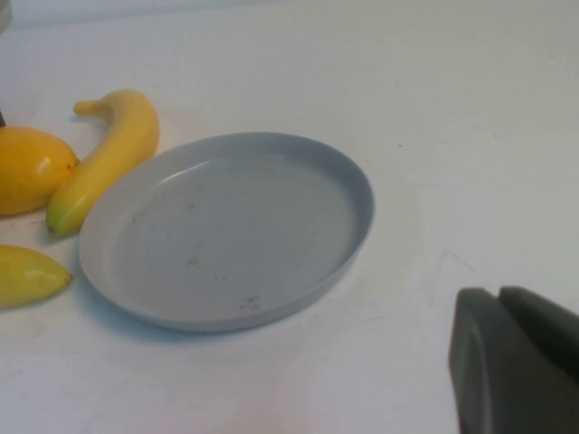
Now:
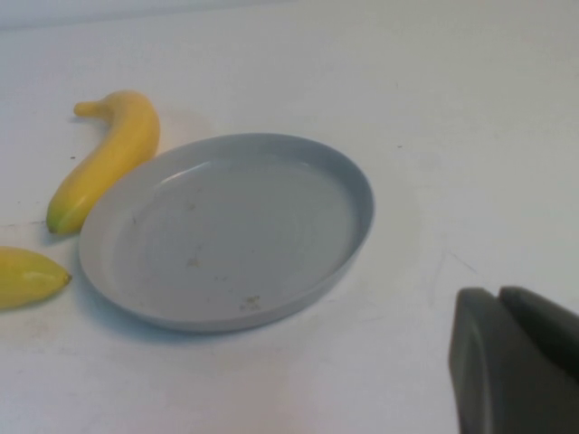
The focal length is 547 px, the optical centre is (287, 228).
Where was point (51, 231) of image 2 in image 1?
[50, 231]
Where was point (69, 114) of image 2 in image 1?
[69, 113]
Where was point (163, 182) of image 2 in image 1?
[163, 181]
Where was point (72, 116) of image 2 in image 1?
[72, 114]
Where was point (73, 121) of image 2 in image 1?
[73, 120]
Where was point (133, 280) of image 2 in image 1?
[133, 280]
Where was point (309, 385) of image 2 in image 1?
[309, 385]
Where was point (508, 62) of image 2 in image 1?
[508, 61]
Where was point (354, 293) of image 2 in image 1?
[354, 293]
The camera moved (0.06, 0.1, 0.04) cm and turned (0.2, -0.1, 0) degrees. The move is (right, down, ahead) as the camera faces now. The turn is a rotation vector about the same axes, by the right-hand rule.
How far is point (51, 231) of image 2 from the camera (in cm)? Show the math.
Match in image 1: (50, 231)
Lens distortion: small
With the camera's turn undone = (50, 231) rotated by (-0.2, 0.1, 0) degrees = (51, 233)
Disparity in y = 233 − 231 = 2 px, too small to triangulate
Estimated depth ≈ 37.5 cm
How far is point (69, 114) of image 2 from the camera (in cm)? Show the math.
Match in image 1: (69, 113)
Lens distortion: small
With the camera's turn undone = (69, 113) rotated by (-0.2, 0.1, 0) degrees = (70, 115)
Disparity in x = 70 − 69 = 1 px, too small to triangulate
Estimated depth ≈ 53.1 cm
